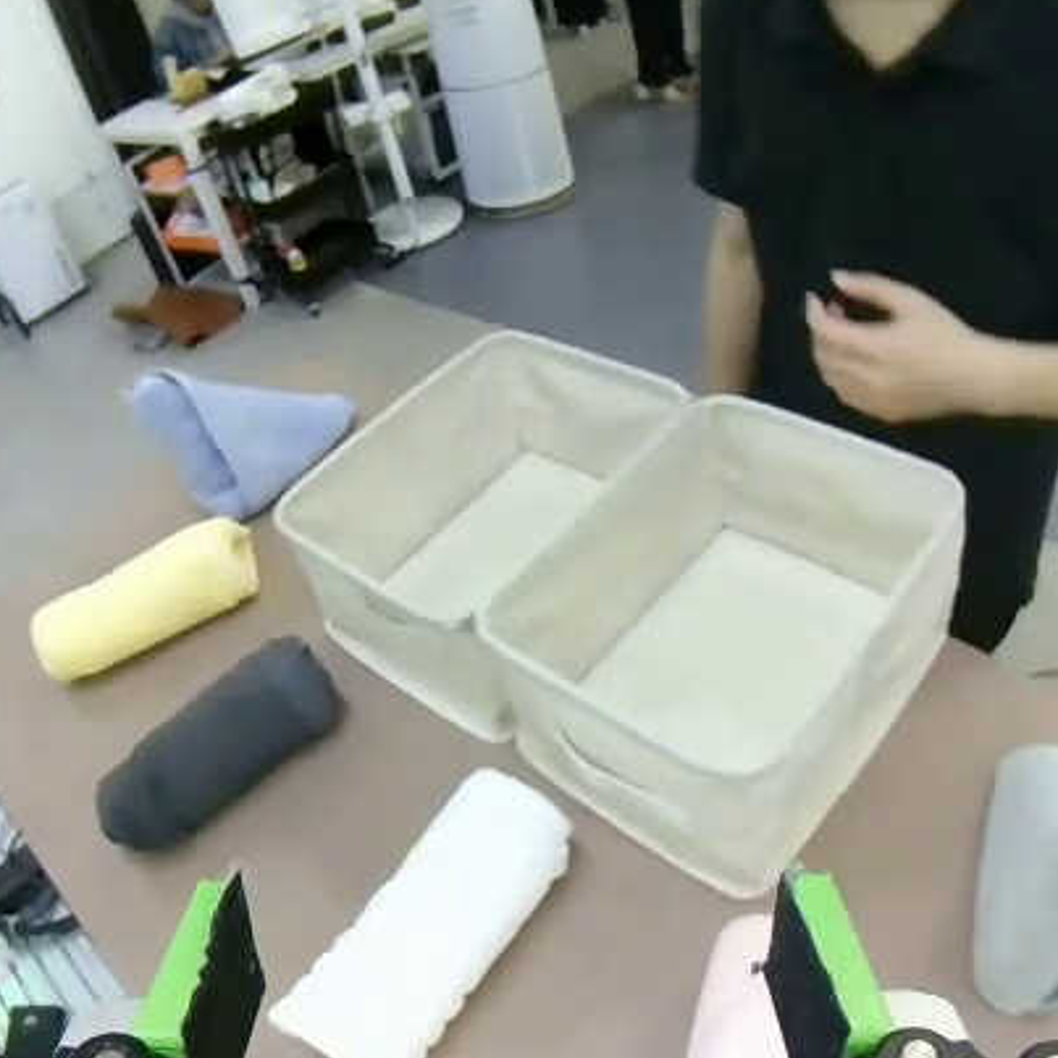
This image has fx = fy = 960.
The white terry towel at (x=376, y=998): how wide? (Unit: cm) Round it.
Around 8 cm across.
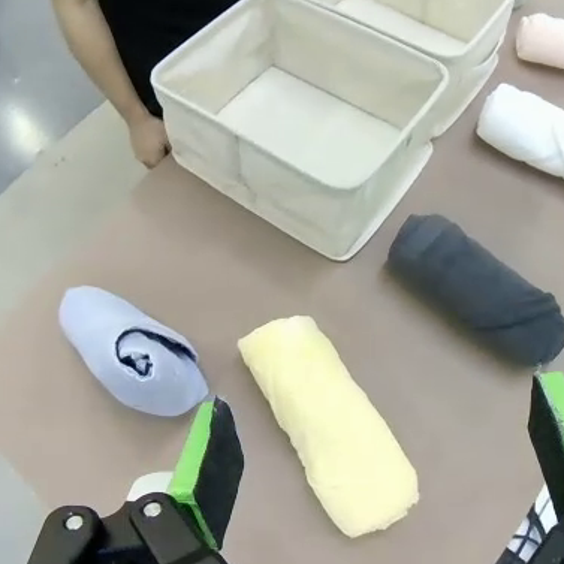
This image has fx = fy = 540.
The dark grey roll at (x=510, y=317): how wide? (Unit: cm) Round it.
Around 8 cm across.
